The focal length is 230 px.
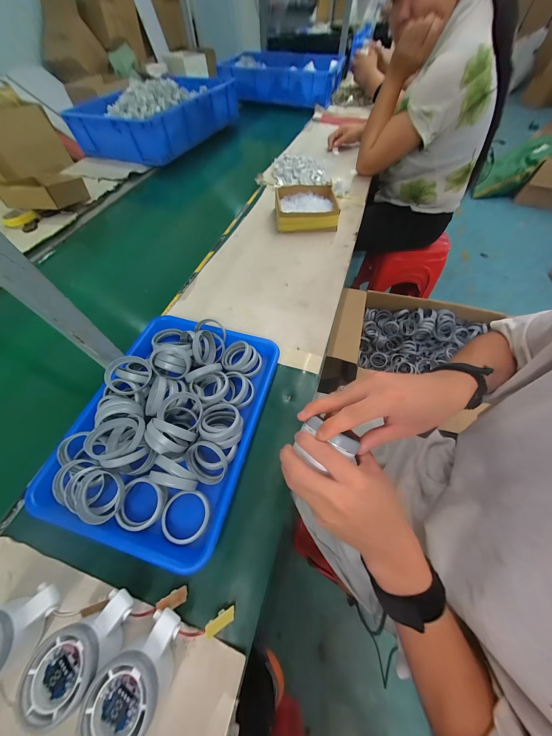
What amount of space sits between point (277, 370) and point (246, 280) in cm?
24.8

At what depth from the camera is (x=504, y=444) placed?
0.908 feet

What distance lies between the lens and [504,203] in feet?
4.800

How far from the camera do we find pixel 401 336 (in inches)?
32.86

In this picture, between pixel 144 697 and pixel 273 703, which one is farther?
pixel 273 703

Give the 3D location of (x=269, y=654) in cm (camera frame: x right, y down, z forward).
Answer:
(-1.8, 84.2, 68.2)

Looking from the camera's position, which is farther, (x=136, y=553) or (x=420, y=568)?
(x=136, y=553)

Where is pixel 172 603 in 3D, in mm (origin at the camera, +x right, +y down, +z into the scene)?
(-109, 248, 244)

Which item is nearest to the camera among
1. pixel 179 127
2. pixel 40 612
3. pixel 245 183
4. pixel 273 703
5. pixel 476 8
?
pixel 40 612

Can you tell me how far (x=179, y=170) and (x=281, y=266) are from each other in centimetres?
64.4

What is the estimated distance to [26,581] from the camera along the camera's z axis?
0.260m

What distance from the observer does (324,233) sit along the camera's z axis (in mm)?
595

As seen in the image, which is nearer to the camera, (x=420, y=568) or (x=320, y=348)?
(x=420, y=568)

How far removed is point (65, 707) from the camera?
0.606 ft

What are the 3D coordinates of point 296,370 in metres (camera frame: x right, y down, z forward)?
(0.037, 0.005, 0.405)

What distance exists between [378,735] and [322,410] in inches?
40.35

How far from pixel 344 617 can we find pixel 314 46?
196.5cm

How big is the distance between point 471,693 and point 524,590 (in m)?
0.091

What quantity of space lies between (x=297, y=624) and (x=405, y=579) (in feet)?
2.640

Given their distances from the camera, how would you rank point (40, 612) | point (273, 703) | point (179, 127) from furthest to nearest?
point (179, 127) → point (273, 703) → point (40, 612)

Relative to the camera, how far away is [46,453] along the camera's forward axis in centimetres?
54.1

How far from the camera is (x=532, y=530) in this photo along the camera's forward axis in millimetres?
211

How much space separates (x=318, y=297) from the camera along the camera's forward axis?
49.5 cm
